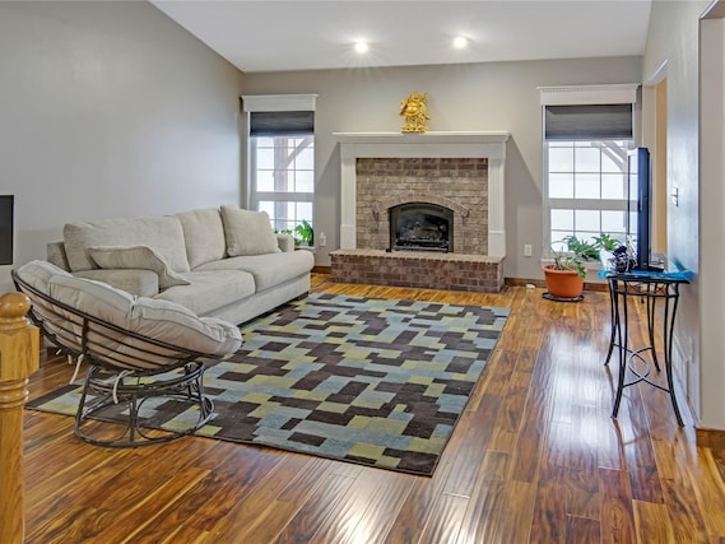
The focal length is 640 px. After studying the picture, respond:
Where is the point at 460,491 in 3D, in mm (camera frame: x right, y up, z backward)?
(387, -866, -2550)

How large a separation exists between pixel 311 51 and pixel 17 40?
3.34 m

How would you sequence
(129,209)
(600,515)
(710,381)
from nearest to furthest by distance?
(600,515), (710,381), (129,209)

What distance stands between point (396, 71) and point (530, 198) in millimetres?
2167

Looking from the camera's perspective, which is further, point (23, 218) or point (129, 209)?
point (129, 209)

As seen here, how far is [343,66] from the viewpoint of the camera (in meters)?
7.78

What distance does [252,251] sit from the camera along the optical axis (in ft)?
20.6

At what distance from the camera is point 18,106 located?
484 centimetres

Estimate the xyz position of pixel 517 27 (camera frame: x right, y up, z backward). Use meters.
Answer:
(1.51, 2.38, -6.29)

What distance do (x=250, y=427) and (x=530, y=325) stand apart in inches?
121

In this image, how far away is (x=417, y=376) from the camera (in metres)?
4.07

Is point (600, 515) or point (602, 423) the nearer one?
point (600, 515)

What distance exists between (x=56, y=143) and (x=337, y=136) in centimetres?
339

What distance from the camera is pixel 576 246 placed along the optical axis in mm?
6860

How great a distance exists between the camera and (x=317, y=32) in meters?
6.79

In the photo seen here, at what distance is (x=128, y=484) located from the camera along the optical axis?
8.47 ft

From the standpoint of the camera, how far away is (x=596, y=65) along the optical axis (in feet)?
22.7

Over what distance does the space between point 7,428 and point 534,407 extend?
272 centimetres

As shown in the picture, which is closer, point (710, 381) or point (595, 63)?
point (710, 381)

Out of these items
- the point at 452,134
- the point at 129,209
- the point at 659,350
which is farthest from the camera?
the point at 452,134

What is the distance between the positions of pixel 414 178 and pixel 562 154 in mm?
1676

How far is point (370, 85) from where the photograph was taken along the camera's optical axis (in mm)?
7766

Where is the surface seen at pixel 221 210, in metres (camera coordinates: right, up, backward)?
(-1.40, 0.61, -6.38)
